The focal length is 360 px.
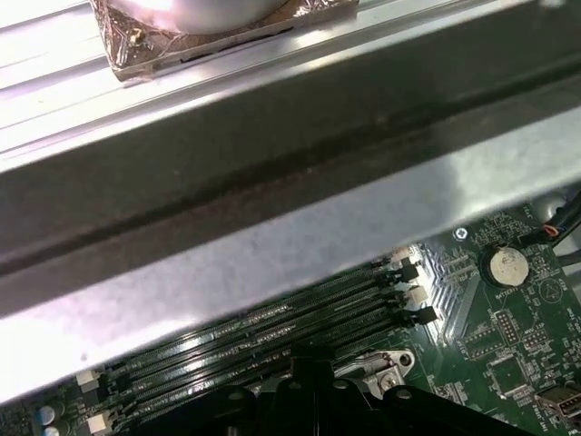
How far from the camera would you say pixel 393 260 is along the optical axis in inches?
6.76

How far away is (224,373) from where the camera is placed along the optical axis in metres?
0.172

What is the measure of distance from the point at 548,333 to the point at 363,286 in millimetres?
99

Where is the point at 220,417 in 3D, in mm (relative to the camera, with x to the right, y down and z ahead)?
(-17, 46, 85)

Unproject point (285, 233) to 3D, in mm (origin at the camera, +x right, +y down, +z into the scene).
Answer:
(0, 1, 33)

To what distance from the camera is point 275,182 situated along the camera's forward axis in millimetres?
33

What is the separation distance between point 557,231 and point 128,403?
0.217m

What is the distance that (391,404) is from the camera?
0.090 m

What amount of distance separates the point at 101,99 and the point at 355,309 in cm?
19.7

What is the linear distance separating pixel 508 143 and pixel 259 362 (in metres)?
0.162

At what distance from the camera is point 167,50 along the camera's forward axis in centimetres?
21.8

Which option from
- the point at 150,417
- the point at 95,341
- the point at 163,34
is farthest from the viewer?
the point at 163,34

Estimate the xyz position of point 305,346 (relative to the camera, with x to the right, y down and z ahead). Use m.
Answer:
(0.007, 0.060, 0.174)

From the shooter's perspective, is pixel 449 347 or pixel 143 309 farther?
pixel 449 347

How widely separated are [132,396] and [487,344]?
0.175 meters

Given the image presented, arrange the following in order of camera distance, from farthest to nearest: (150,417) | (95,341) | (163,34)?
(163,34) → (150,417) → (95,341)

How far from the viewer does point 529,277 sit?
185mm

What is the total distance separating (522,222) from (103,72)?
0.863 ft

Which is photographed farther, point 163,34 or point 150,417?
point 163,34

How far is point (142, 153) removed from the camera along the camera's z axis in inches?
1.27

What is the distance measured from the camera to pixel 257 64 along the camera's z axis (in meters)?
0.229

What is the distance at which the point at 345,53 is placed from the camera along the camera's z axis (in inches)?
9.21

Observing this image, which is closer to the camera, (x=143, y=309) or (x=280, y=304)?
(x=143, y=309)
